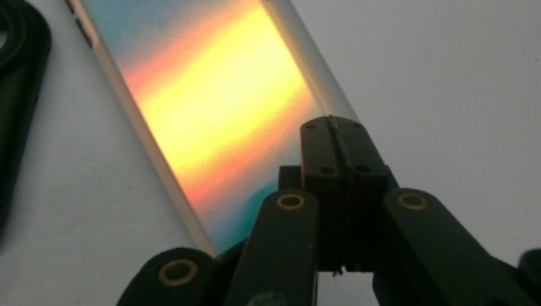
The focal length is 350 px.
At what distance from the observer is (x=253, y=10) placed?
14.4 centimetres

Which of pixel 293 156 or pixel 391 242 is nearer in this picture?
pixel 391 242

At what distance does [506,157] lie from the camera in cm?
17.0

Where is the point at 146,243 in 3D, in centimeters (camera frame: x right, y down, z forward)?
(-3.8, 2.8, 11.1)

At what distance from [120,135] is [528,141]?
0.648 feet

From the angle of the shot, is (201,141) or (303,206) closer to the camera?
(303,206)

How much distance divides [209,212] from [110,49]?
65 mm

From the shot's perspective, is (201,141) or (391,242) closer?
(391,242)

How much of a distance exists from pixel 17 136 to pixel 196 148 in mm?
50

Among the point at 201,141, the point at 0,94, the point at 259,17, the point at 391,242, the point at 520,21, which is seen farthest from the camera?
the point at 520,21

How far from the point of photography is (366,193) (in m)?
0.081

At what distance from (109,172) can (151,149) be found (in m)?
0.014

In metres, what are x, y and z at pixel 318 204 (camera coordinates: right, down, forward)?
(0.010, 0.011, 0.074)

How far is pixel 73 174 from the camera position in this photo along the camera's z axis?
0.109 meters

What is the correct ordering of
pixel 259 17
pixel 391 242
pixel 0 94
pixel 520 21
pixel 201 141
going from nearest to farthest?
pixel 391 242 < pixel 0 94 < pixel 201 141 < pixel 259 17 < pixel 520 21

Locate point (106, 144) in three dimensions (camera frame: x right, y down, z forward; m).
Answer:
(-0.052, -0.003, 0.114)

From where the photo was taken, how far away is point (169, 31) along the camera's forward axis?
0.130 m

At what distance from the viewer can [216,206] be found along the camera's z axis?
12.0cm

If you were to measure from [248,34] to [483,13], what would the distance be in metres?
0.147

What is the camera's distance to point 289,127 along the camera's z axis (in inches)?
5.36

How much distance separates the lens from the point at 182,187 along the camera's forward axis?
0.118 meters

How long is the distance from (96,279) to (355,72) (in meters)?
0.123

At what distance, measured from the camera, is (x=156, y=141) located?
11.9 centimetres
